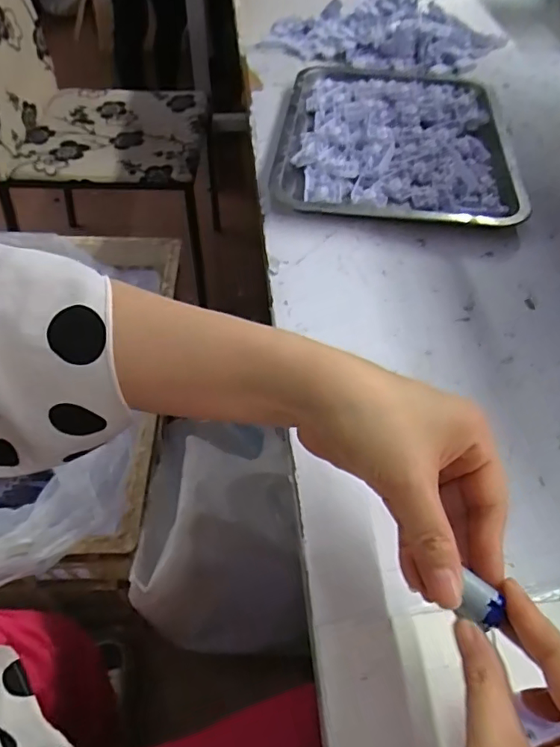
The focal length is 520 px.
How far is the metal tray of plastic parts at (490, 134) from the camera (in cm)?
61.8
